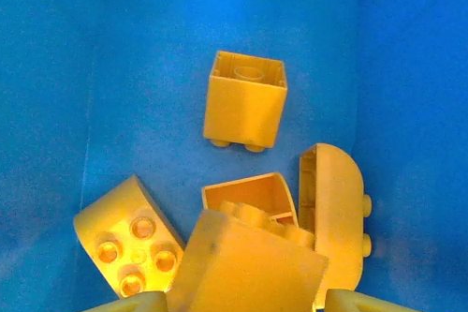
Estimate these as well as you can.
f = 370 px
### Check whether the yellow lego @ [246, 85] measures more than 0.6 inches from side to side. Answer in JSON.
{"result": true}

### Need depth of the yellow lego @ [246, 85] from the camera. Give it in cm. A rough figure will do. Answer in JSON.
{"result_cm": 15}

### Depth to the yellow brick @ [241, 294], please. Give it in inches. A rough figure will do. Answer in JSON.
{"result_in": 4}

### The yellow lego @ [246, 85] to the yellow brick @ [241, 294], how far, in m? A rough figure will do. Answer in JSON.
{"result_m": 0.08}

